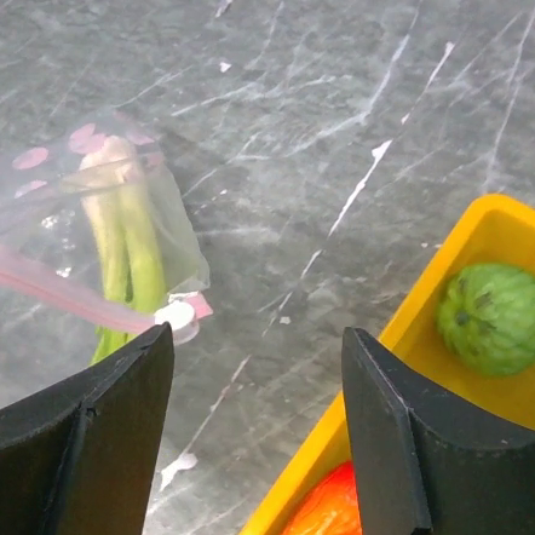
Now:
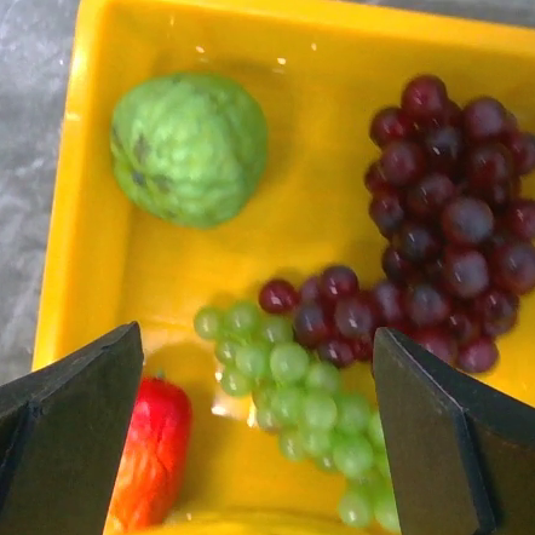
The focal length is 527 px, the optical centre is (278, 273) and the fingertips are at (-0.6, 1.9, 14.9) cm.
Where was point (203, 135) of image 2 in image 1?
[532, 310]
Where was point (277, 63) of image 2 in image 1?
out of view
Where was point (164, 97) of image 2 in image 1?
[513, 276]
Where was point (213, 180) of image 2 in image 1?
[522, 342]
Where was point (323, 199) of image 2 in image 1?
out of view
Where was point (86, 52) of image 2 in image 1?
[463, 232]
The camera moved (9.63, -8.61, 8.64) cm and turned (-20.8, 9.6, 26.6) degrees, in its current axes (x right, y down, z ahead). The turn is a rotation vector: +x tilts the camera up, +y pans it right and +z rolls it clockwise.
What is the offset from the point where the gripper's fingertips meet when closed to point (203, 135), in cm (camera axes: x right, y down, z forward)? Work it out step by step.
Match in image 1: (532, 310)
Lens distortion: small
Corrected for the turn = (532, 310) rotated by (20.8, -9.6, -26.6) degrees = (393, 22)
Shift in x = 393 - 203 = 190 px
Pixels from centre = 393 - 278 = 115 px
Depth = (focal length * move right - pixels from centre * move ahead) / shift = (527 * 9.63 - 115 * 8.64) / 190 = (5075.01 - 993.6) / 190 = 4081.41 / 190 = 21.5 cm
Right of the camera = (x - centre x) * depth / focal length = (203 - 278) * 21.5 / 527 = -3.1 cm
Down from the camera = (y - centre y) * depth / focal length = (135 - 273) * 21.5 / 527 = -5.6 cm
Offset = (right, down, depth) - fingertips = (-3.1, -5.6, 21.5) - (-0.6, 1.9, 14.9) = (-2.5, -7.5, 6.6) cm
Would closing now pinch that exact spot? no
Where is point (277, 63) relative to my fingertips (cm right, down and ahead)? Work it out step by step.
Match in image 1: out of view, so can't triangulate
Estimated depth ~ 25.7 cm
Right of the camera = (x - centre x) * depth / focal length = (277 - 278) * 25.7 / 527 = 0.0 cm
Down from the camera = (y - centre y) * depth / focal length = (63 - 273) * 25.7 / 527 = -10.2 cm
Offset = (right, down, depth) - fingertips = (0.0, -10.2, 25.7) - (-0.6, 1.9, 14.9) = (0.6, -12.1, 10.8) cm
Would closing now pinch that exact spot? no
